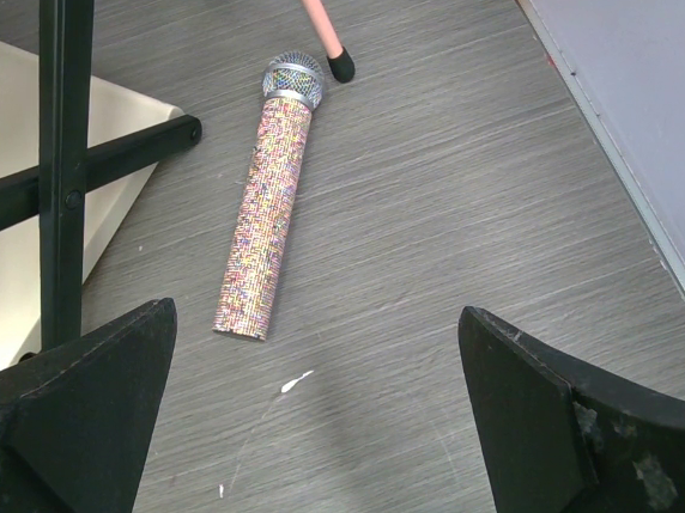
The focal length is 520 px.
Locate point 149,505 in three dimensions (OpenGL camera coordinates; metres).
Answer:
(-0.134, -0.172, -0.350)

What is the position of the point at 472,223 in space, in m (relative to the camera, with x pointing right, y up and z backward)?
(0.100, 0.026, -0.403)

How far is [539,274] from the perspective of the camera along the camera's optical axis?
38.9cm

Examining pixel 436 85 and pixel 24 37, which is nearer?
pixel 436 85

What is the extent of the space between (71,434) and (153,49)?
45.9 cm

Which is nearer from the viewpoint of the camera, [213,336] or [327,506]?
[327,506]

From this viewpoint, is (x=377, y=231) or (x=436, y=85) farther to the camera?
(x=436, y=85)

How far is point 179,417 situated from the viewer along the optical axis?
0.368 metres

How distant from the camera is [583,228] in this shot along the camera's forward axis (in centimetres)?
39.8

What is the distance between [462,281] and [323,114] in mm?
182

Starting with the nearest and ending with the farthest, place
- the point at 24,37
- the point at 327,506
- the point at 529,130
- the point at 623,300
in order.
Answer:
the point at 327,506
the point at 623,300
the point at 529,130
the point at 24,37

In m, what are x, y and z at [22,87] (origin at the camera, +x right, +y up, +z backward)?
(-0.276, 0.145, -0.432)

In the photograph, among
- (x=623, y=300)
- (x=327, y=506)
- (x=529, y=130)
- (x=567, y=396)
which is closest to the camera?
(x=567, y=396)

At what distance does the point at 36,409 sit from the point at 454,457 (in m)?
0.321

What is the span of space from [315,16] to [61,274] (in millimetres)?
263

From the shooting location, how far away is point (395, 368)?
37.3cm

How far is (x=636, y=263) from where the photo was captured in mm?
388

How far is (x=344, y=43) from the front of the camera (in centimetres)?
46.1

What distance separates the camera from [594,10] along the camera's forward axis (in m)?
0.430

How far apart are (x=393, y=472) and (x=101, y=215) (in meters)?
0.285

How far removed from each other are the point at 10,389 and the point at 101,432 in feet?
0.080

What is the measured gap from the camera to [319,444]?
1.176 feet

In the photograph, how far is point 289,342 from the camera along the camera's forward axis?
38.2cm
